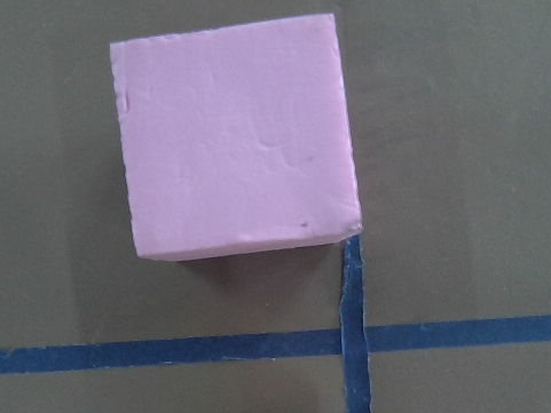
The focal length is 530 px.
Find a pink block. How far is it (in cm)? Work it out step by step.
Location: (233, 112)
Opposite edges: (124, 155), (347, 125)
Apparent span = √((347 - 124)² + (155 - 125)²) = 225 px
Real span ≈ 6.1 cm
Distance = focal length × real span / apparent span = 530 × 6.1 / 225 = 14.4 cm
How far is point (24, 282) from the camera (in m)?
0.205
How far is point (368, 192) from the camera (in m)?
0.202
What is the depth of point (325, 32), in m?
0.144
